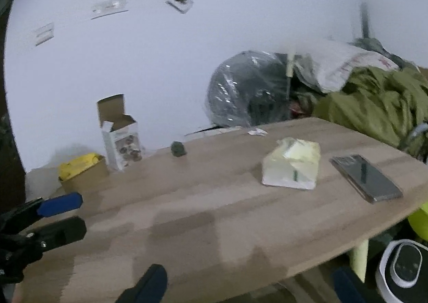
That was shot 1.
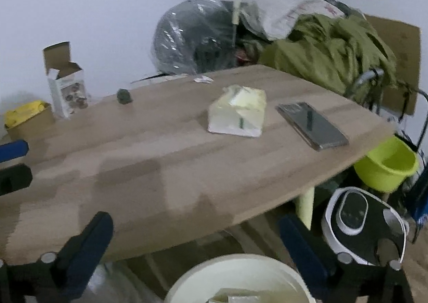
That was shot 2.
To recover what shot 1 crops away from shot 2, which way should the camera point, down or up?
down
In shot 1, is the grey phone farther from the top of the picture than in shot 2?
yes
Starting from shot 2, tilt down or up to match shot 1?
up
